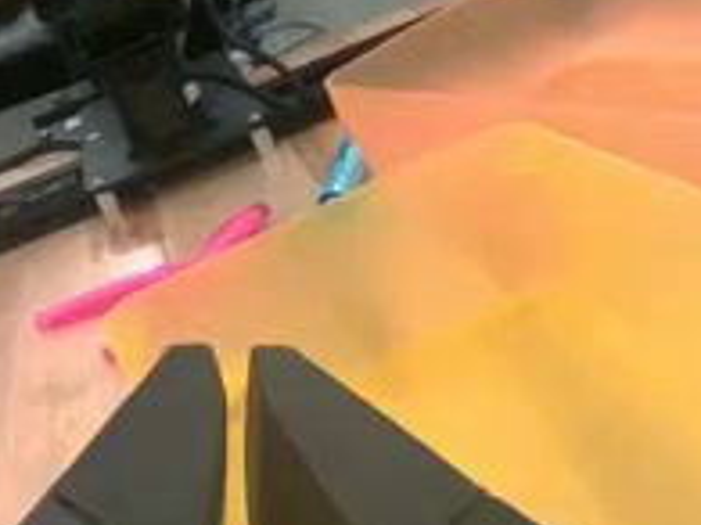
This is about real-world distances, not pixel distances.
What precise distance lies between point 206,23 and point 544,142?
1.275ft

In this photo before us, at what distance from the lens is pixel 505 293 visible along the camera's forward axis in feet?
1.633

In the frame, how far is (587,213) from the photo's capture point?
457 millimetres

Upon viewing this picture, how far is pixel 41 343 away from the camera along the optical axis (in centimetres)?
60.1

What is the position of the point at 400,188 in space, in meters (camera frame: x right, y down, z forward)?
(0.018, -0.030, 0.485)

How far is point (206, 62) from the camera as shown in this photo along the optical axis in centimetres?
80.9

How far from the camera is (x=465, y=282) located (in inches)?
19.69

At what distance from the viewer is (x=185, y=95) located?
0.757 meters

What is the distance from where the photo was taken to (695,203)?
38.8 cm

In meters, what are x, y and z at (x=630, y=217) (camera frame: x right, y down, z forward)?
(0.094, -0.016, 0.431)

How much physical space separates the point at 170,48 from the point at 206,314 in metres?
0.321

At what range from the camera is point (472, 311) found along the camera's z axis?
19.57 inches

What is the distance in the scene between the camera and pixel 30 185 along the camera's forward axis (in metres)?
0.787

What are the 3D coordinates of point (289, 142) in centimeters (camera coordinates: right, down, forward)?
(-4.2, -7.8, 75.7)
